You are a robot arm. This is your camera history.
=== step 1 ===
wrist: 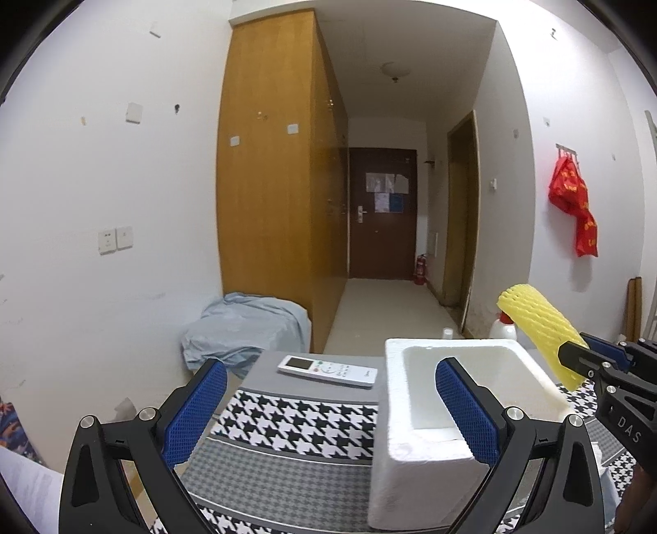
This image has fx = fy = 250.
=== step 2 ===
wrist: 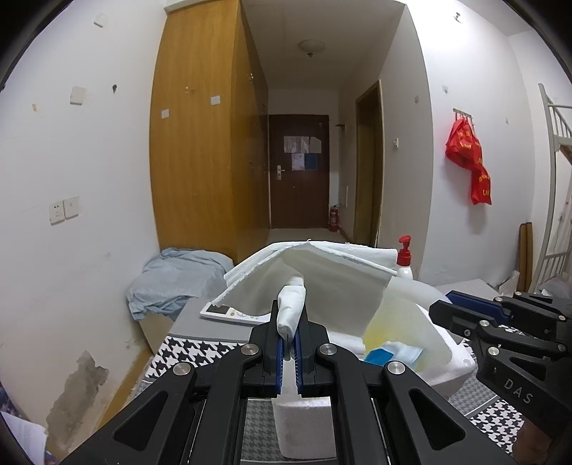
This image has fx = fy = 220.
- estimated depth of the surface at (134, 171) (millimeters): 1032
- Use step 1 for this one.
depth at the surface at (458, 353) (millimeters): 263
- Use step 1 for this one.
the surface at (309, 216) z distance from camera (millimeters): 1317
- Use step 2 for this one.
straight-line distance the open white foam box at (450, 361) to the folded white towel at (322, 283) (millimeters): 145
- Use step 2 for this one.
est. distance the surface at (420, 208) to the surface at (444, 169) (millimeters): 337
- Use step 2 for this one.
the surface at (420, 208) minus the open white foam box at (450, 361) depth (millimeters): 1180
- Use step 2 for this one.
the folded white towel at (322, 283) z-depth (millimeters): 121
